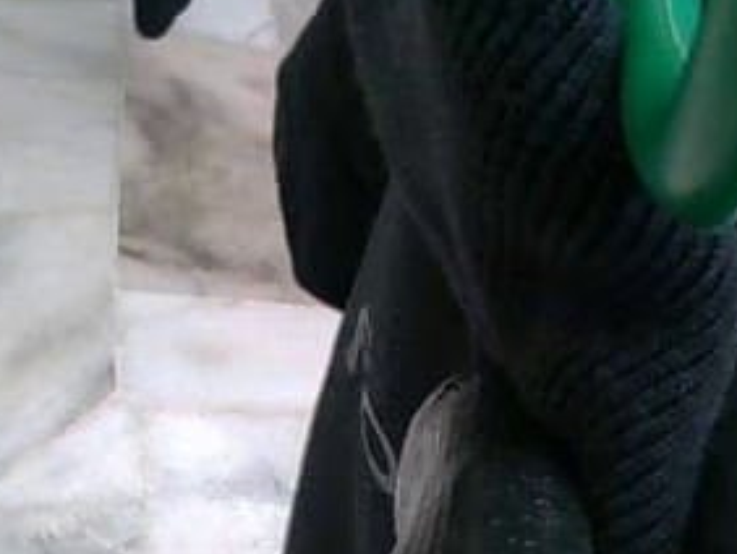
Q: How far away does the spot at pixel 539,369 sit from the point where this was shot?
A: 6.6cm, roughly.
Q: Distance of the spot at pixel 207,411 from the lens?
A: 100.5cm.
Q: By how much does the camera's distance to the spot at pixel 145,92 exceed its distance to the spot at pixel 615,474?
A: Roughly 115.3cm.
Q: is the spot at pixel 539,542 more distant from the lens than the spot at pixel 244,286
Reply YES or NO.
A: NO
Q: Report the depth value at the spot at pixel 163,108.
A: 120.4cm.
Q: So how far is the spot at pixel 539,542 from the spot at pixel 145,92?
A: 120.1cm
